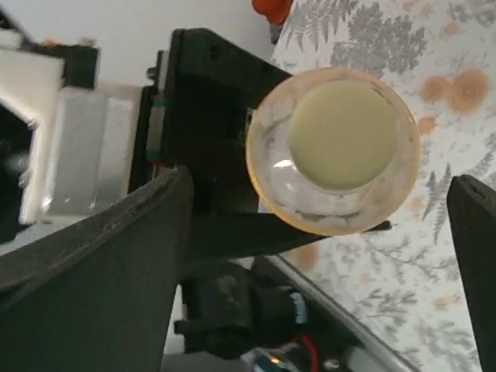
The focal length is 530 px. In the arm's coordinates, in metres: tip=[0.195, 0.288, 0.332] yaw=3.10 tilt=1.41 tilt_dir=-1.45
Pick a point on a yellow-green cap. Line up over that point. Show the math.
Yellow-green cap: pixel (343, 135)
Going straight down, the gripper lands at: (319, 182)
Error right in the picture ≈ 0.015 m
Error up in the picture ≈ 0.008 m
Picture right, in the arm's axes = (cos(yaw), sin(yaw)) = (cos(3.10), sin(3.10)) = (-0.999, 0.042)
Picture up, in the arm's axes = (-sin(yaw), cos(yaw)) = (-0.042, -0.999)
Move = error right × picture right + error up × picture up = 0.015 × (-0.999, 0.042) + 0.008 × (-0.042, -0.999) = (-0.015, -0.007) m
New position = tip + move = (0.195, 0.288) + (-0.015, -0.007) = (0.180, 0.281) m
Distance to move = √((-0.015)² + (-0.007)²) = 0.017 m
Lined up to begin with (within 0.02 m)? 0.017 < 0.02, so yes
